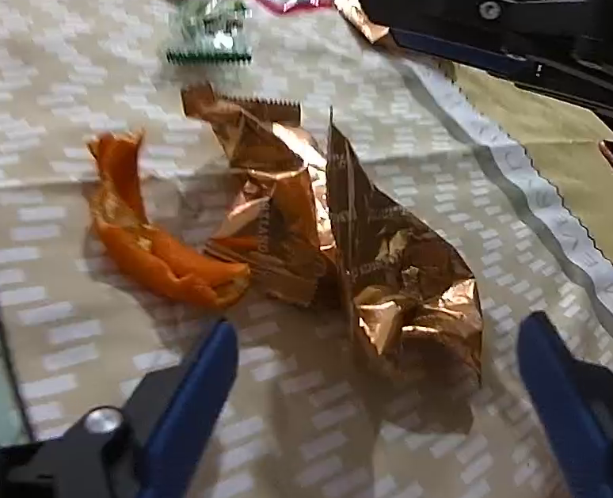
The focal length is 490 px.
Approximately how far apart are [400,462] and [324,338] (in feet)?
0.141

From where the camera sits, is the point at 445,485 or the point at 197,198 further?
the point at 197,198

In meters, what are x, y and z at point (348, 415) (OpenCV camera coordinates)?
(0.010, 0.046, 0.131)

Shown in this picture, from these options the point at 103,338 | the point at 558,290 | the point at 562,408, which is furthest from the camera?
the point at 558,290

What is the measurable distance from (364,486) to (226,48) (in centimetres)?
19.5

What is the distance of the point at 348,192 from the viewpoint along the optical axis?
5.99 inches

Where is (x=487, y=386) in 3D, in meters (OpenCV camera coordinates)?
(0.061, 0.049, 0.158)

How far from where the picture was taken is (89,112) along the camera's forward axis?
6.16 inches

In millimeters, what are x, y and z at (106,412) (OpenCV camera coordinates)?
(-35, 29, 77)

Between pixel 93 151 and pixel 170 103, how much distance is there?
0.172 ft

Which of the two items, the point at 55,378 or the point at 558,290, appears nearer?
the point at 55,378

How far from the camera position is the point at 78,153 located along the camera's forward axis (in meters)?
0.143

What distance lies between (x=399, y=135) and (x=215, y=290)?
5.93 inches

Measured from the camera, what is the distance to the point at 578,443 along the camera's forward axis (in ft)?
0.241

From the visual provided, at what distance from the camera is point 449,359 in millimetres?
158

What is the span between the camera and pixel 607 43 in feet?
0.253

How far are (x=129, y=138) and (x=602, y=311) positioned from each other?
0.231 m

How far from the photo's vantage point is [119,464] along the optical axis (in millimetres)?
70

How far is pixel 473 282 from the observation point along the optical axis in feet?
0.500

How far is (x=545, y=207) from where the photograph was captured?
0.268m

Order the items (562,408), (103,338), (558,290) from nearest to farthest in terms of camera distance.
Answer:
(562,408) < (103,338) < (558,290)

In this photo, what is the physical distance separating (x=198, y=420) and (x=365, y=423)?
0.190 ft

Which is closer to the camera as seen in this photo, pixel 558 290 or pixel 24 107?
pixel 24 107
